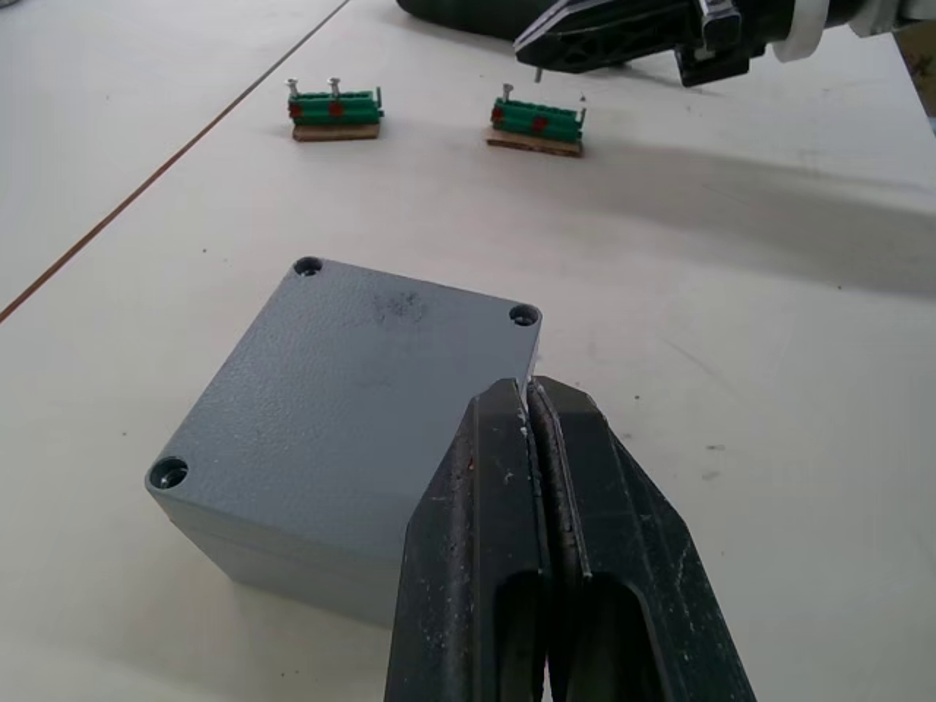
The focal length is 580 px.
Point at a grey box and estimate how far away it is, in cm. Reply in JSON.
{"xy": [294, 474], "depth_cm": 12.0}
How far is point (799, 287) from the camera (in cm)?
24.3
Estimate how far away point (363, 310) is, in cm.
15.1
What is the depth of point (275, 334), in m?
0.145
